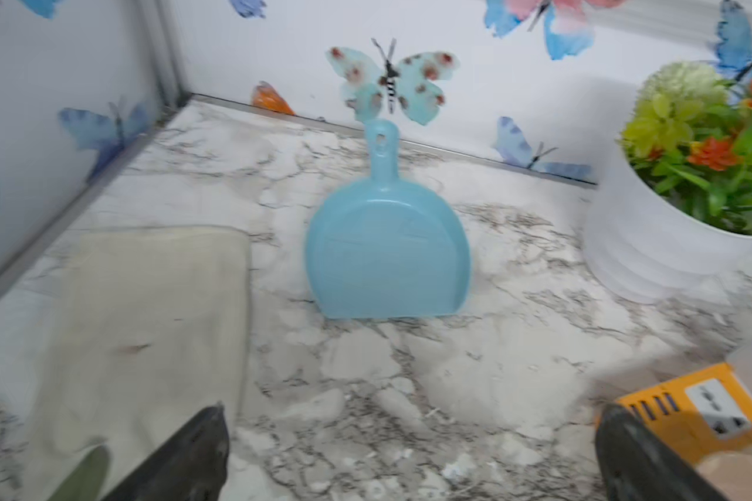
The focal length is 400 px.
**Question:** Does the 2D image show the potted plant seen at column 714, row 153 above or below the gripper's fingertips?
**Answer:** above

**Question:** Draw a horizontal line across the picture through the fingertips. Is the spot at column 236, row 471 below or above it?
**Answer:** below

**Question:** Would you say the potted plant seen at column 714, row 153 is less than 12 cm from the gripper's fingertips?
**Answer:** no

